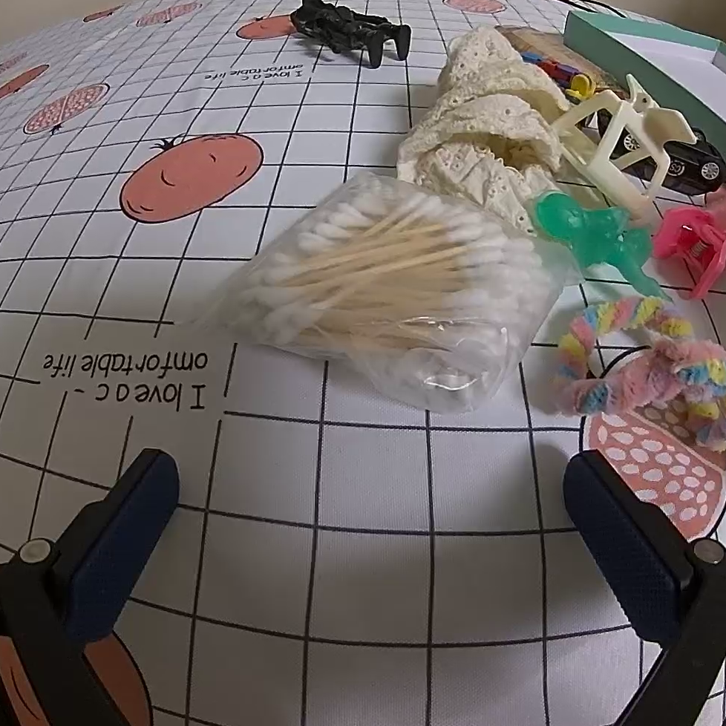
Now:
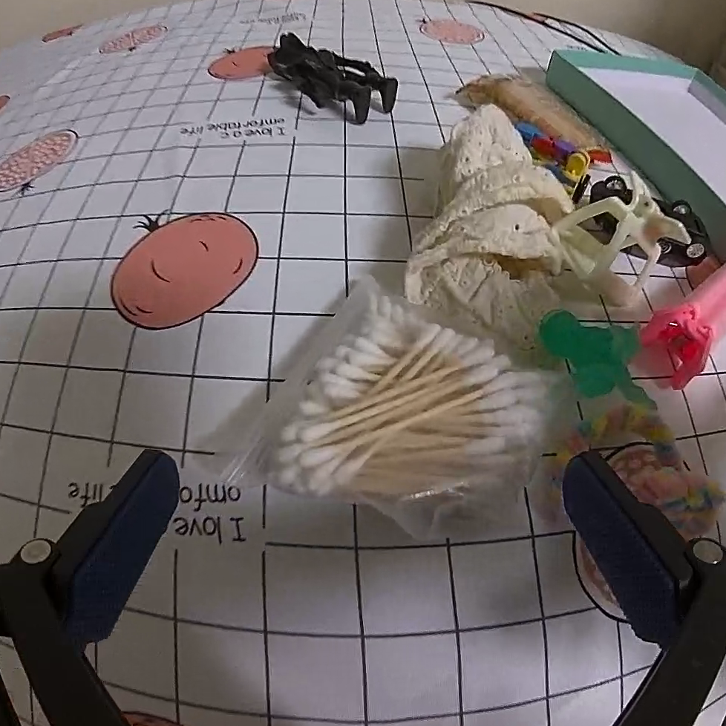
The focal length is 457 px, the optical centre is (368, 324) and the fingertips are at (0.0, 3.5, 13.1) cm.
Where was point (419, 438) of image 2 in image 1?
[391, 292]
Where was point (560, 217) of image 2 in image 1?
[557, 116]
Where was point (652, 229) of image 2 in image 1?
[653, 125]
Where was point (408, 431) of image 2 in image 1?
[381, 283]
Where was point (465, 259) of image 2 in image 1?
[457, 144]
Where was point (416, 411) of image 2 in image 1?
[392, 259]
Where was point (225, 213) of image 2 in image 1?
[236, 133]
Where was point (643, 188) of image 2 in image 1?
[642, 90]
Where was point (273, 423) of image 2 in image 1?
[243, 276]
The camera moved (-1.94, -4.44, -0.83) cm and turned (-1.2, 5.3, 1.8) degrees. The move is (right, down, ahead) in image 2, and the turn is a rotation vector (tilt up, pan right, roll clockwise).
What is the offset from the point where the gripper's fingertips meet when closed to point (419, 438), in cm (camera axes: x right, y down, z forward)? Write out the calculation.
Match in image 1: (391, 292)
Lens distortion: small
Corrected for the turn = (391, 292) rotated by (1.2, -5.3, -1.8) degrees = (348, 282)
Shift in y = 282 - 438 = -156 px
Pixels from centre = 282 - 324 = -42 px
Depth = (focal length * move down - pixels from centre * move ahead) / shift = (457 * (-4.44) - (-42) * (-0.83)) / (-156) = (-2029.08 - 34.86) / (-156) = -2063.94 / (-156) = 13.2 cm
Right of the camera = (x - centre x) * depth / focal length = (419 - 368) * 13.2 / 457 = 1.5 cm
Down from the camera = (y - centre y) * depth / focal length = (438 - 324) * 13.2 / 457 = 3.3 cm
Offset = (right, down, depth) - fingertips = (1.5, 3.3, 13.2) - (0.0, 3.5, 13.1) = (1.5, -0.2, 0.1) cm
If I closed now, would that point be between the fingertips? yes
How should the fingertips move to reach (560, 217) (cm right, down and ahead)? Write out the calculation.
Match in image 1: (557, 116)
Lens distortion: too large to triangulate
Depth by eye ~ 16.5 cm
Right of the camera ~ 7.5 cm
Down from the camera ~ -4.2 cm
Offset = (right, down, depth) - fingertips = (7.5, -4.2, 16.5) - (0.0, 3.5, 13.1) = (7.5, -7.7, 3.4) cm
If I closed now, would that point be between the fingertips? no
